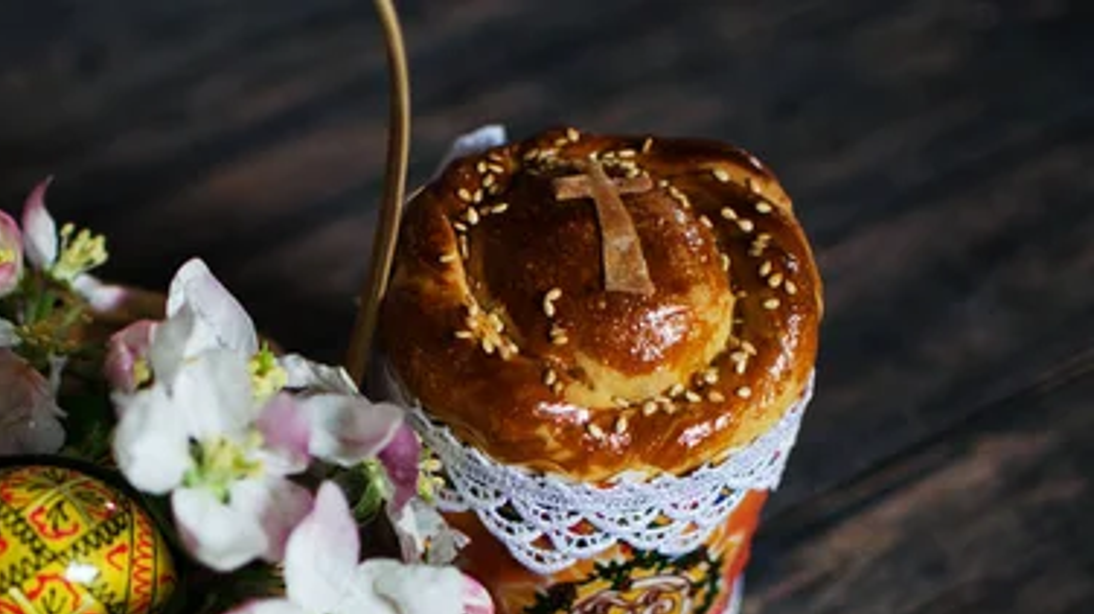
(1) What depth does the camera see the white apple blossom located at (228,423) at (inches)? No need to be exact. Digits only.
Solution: 25
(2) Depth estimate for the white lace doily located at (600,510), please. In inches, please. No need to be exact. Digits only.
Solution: 29
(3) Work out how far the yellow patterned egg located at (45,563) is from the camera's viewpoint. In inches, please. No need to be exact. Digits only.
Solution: 26
